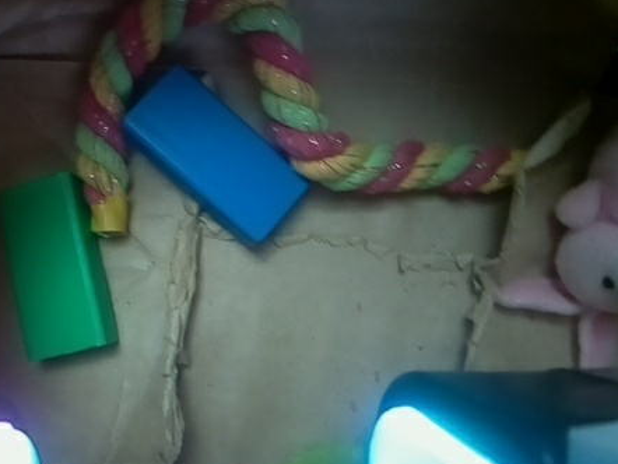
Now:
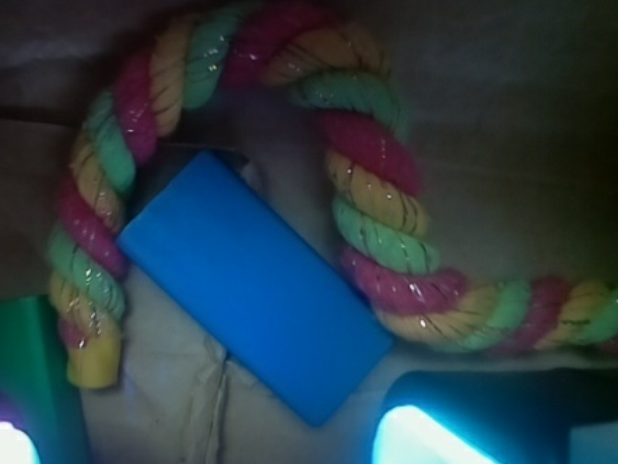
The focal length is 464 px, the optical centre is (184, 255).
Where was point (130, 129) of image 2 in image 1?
[129, 53]
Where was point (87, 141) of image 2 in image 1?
[100, 64]
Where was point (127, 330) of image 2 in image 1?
[131, 198]
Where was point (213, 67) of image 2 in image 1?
[180, 10]
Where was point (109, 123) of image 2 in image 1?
[115, 51]
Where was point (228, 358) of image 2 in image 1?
[200, 214]
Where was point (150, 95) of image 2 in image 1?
[141, 31]
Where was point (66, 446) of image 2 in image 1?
[92, 274]
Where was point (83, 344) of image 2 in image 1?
[102, 202]
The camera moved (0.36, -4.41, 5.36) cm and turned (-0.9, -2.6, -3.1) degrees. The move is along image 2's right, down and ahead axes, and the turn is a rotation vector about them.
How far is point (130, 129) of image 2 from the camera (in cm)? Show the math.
In image 1: (129, 53)
Lens distortion: small
Corrected for the turn = (129, 53) rotated by (0.9, 2.6, 3.1) degrees = (161, 43)
Parallax in y = 43 - 129 = -86 px
Pixels from centre = 43 - 255 = -212 px
Depth = (focal length × move down - pixels from centre × move ahead) / parallax = (464 × (-4.41) - (-212) × 5.36) / (-86) = (-2046.24 - (-1136.32)) / (-86) = -909.92 / (-86) = 10.6 cm
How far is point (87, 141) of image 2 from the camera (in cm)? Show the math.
In image 1: (100, 64)
Lens distortion: small
Corrected for the turn = (100, 64) rotated by (0.9, 2.6, 3.1) degrees = (132, 53)
Parallax in y = 53 - 141 = -88 px
Pixels from centre = 53 - 255 = -202 px
Depth = (focal length × move down - pixels from centre × move ahead) / parallax = (464 × (-4.41) - (-202) × 5.36) / (-88) = (-2046.24 - (-1082.72)) / (-88) = -963.52 / (-88) = 10.9 cm
